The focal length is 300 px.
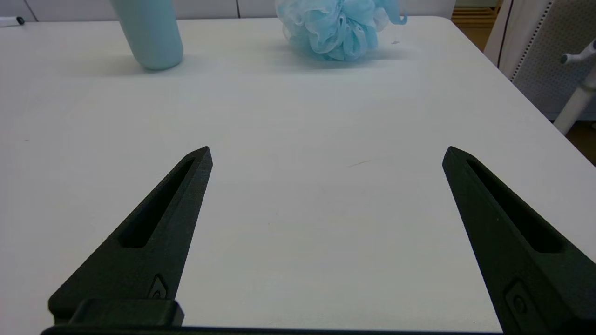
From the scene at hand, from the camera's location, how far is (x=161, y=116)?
14.67 inches

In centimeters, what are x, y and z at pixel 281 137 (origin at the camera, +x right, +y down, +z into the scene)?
(-2.0, -3.6, 34.3)

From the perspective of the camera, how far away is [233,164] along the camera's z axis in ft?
1.027

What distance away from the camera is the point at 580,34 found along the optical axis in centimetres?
104.6

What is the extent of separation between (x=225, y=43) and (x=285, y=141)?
0.305 metres

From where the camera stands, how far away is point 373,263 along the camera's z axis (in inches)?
9.35

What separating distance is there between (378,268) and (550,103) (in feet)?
4.864

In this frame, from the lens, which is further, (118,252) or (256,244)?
(256,244)

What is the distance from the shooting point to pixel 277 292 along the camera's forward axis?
0.726 ft

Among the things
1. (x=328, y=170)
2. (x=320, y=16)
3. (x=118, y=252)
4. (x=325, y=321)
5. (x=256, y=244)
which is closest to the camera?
(x=118, y=252)

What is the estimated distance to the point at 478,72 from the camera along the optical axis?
0.459 m

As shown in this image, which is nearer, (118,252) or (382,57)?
(118,252)

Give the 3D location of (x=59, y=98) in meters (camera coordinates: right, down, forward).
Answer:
(-0.323, -0.096, 0.403)

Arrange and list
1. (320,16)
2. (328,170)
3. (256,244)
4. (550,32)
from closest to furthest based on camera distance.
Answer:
1. (256,244)
2. (328,170)
3. (320,16)
4. (550,32)

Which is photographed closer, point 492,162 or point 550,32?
point 492,162

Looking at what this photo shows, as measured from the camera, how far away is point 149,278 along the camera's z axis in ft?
0.256

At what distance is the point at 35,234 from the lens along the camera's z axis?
25.1 cm

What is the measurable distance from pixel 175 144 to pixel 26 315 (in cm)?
18.8

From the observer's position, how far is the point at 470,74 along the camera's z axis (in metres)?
0.455

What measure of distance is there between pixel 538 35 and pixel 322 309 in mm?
1310

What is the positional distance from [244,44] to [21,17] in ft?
1.620

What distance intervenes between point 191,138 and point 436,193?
26.7 centimetres

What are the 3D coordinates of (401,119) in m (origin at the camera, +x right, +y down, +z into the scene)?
(0.126, -0.062, 0.370)
